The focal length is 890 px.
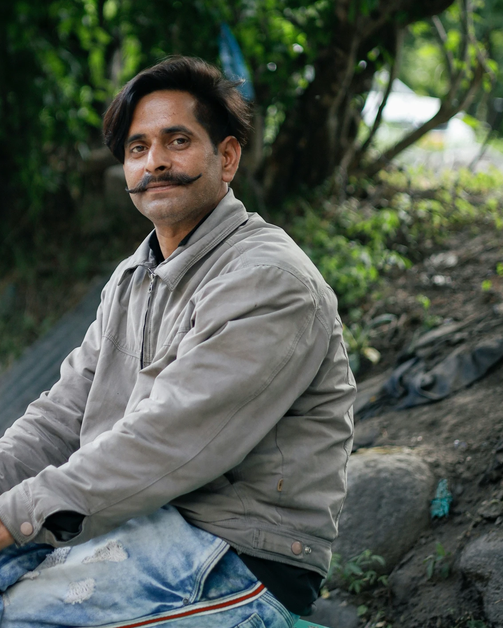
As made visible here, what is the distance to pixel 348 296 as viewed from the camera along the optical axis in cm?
496

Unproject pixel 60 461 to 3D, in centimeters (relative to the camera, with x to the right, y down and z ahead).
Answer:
(-57, 44, 264)

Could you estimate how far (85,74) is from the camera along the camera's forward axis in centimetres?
677

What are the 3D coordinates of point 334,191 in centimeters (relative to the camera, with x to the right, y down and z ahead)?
(55, -81, 594)

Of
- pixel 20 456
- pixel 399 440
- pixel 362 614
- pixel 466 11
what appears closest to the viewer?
pixel 20 456

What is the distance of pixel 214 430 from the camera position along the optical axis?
6.49 feet

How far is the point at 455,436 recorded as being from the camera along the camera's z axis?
375 cm

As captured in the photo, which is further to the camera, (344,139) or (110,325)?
(344,139)

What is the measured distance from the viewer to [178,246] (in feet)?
8.07

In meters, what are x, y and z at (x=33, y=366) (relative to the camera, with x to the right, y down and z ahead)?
(-1.39, 0.34, 5.62)

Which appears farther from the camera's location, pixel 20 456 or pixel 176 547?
pixel 20 456

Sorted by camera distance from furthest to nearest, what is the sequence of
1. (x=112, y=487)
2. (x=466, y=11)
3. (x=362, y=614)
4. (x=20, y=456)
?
(x=466, y=11)
(x=362, y=614)
(x=20, y=456)
(x=112, y=487)

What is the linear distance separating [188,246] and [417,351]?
2.26m

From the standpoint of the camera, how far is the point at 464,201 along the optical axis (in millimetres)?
6181

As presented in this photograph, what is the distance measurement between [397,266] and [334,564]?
7.63 feet

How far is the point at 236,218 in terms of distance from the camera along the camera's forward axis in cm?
240

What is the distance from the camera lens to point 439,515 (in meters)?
3.43

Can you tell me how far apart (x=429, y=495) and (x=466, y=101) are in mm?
3407

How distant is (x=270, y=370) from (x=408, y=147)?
4916 millimetres

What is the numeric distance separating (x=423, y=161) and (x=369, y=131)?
5.86 ft

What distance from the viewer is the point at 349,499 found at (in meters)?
3.61

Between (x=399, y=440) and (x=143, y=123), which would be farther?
(x=399, y=440)

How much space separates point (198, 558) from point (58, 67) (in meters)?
5.18
